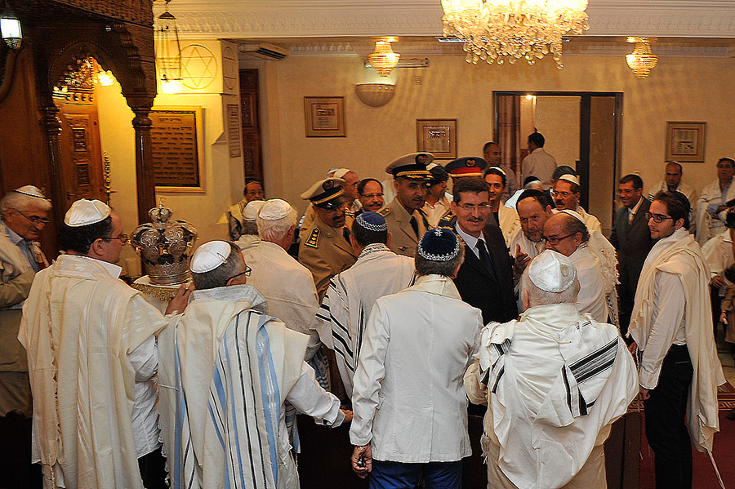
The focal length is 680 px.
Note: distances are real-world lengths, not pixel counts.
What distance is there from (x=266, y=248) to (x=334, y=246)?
2.49 ft

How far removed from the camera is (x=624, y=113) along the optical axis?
9805mm

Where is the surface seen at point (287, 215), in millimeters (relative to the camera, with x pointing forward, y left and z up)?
(3797, 448, 161)

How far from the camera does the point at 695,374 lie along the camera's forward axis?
11.3 ft

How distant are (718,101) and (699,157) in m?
0.85

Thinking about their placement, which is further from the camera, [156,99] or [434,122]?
[434,122]

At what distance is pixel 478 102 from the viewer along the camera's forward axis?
983 cm

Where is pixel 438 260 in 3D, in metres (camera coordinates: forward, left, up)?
(2.60, -0.28, -0.06)

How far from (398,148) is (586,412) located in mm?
7831

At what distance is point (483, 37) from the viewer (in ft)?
17.9

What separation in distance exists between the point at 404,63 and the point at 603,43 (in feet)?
8.87

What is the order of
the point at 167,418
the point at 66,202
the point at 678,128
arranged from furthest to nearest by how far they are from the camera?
1. the point at 678,128
2. the point at 66,202
3. the point at 167,418

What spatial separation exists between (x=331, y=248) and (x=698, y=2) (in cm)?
495

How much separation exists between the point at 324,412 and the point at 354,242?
112 centimetres

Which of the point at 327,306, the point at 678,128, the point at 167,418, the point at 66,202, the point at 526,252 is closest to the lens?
the point at 167,418

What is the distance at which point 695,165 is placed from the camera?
32.2ft

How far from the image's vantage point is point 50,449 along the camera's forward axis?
2879mm

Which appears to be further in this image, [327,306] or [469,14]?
[469,14]

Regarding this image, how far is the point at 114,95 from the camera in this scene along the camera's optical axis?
7109 mm

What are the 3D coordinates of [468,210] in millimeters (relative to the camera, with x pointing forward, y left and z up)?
(3727, -556, 189)

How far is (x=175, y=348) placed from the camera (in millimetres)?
2555

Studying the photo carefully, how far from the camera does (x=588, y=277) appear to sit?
3502 mm
